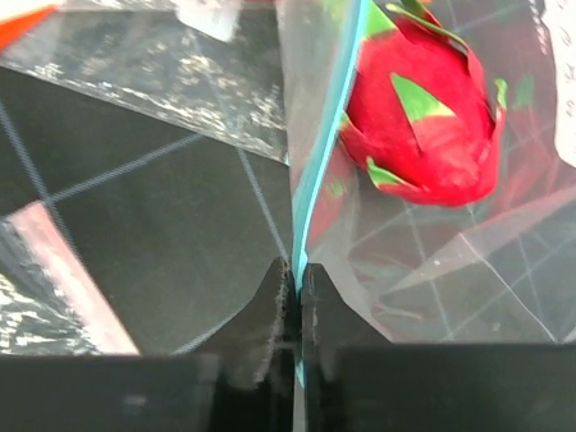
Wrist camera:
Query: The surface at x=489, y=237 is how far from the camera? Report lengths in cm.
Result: 40.9 centimeters
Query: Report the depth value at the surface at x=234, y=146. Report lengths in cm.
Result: 30.5 centimeters
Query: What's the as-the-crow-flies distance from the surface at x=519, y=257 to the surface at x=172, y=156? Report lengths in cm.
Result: 30.9 centimeters
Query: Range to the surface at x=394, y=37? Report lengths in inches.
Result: 10.6 inches
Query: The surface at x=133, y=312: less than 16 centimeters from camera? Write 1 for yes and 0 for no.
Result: 0
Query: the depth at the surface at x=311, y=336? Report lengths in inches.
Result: 3.5 inches
